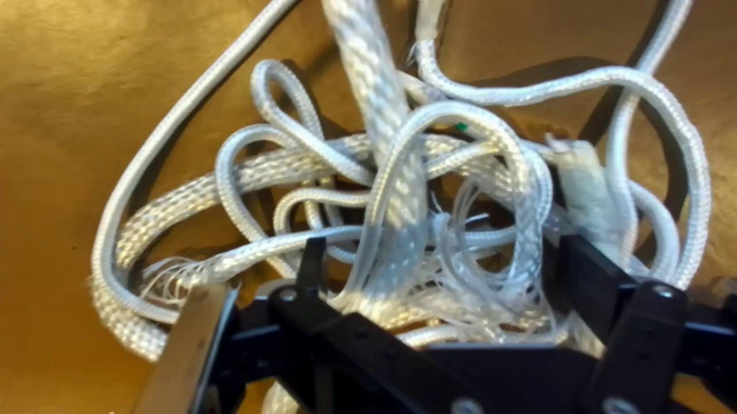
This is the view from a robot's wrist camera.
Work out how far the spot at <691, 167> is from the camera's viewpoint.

15.5 cm

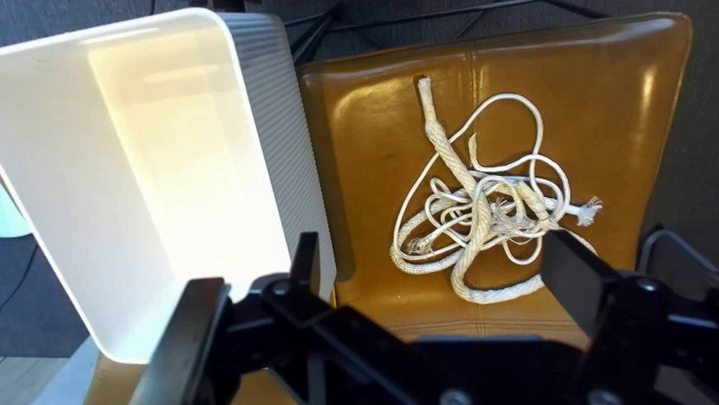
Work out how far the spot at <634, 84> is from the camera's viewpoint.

47.9 cm

